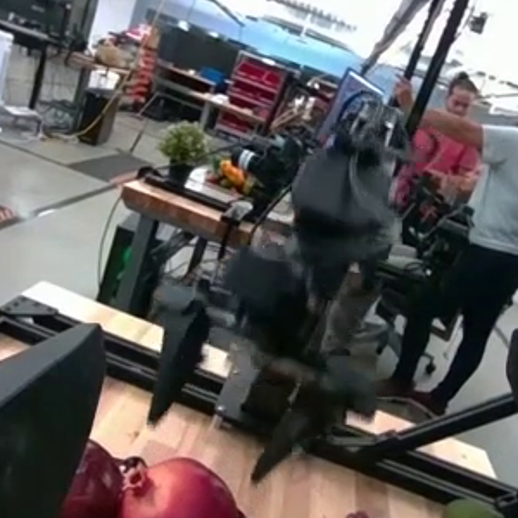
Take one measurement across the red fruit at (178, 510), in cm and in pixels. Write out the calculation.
True size ≈ 7.4 cm
Edges: (121, 510), (237, 510)
Size in the image = 237 − 121 = 116 px
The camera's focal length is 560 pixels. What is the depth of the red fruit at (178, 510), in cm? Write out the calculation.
Depth = focal length × true size ÷ size in the image = 560 × 7.4 ÷ 116 = 35.7 cm
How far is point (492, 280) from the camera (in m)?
2.507
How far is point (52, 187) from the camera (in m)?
4.183
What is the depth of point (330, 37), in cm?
525.6
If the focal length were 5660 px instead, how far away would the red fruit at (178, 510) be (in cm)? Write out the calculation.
Depth = focal length × true size ÷ size in the image = 5660 × 7.4 ÷ 116 = 361.1 cm
